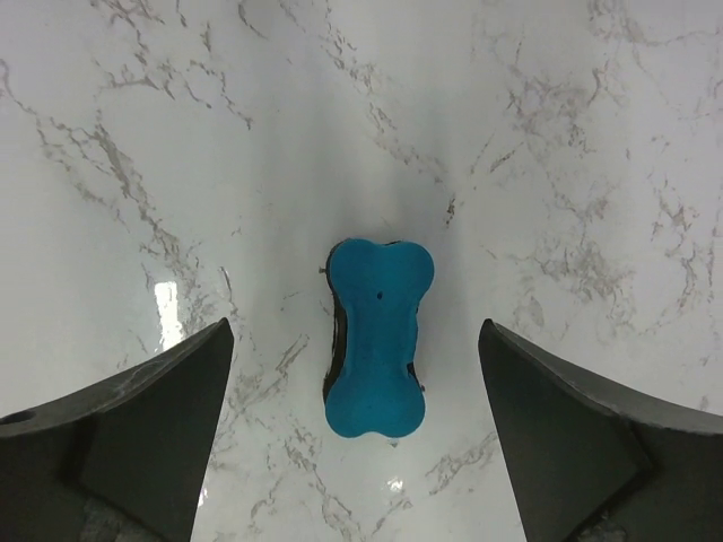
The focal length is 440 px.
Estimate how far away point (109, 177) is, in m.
0.164
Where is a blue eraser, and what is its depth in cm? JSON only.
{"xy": [380, 282], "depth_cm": 15.6}
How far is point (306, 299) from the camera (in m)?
0.176
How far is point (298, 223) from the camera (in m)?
0.172
